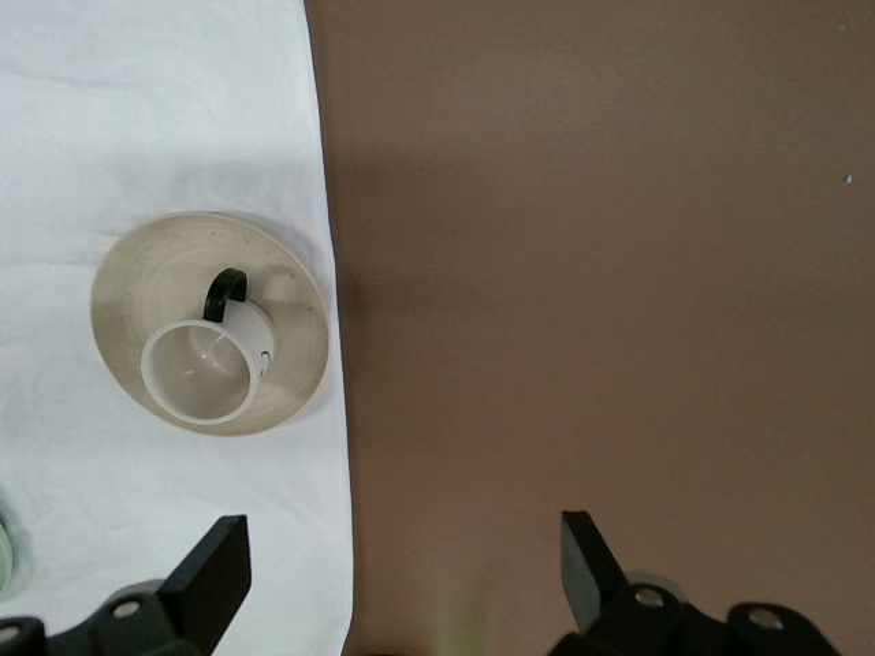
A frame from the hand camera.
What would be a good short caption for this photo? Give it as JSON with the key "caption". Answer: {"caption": "A tipped-over mug resting in a beige dish on a white cloth"}
How far off are the gripper fingertips from the plate at column 153, row 265, in cm? Number only. Answer: 44
Check the distance from my fingertips to the mug at column 203, row 371. Report lengths in cm. Number only. Answer: 43
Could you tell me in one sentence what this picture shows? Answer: A white mug with a black handle lies on its side in a beige dish on a white cloth, beside a bare brown surface, with black gripper fingers at the bottom edge.
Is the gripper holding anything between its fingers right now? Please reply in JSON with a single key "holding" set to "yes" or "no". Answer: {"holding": "no"}
